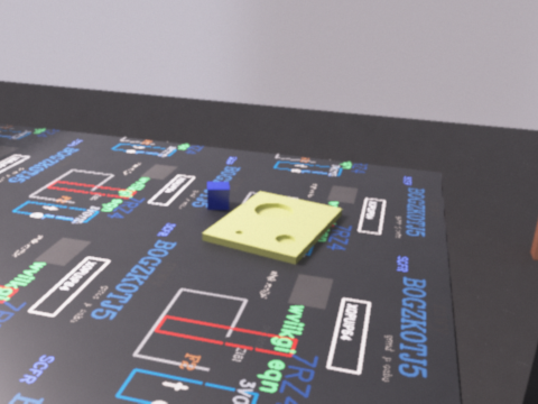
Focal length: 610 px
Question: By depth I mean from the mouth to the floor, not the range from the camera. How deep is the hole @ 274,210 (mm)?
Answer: Approximately 7 mm

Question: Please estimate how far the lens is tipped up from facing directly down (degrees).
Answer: Approximately 68°

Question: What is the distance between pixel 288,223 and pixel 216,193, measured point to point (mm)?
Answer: Approximately 112 mm

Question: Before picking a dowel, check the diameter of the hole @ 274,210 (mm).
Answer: Approximately 52 mm

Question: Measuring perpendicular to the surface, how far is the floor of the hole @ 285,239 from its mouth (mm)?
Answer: Approximately 5 mm

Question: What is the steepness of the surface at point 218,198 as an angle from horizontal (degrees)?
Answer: Approximately 90°

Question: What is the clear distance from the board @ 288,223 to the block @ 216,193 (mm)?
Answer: Approximately 16 mm

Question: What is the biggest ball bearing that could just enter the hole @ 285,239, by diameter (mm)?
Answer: Approximately 25 mm

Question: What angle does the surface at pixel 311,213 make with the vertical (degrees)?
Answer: Approximately 90°

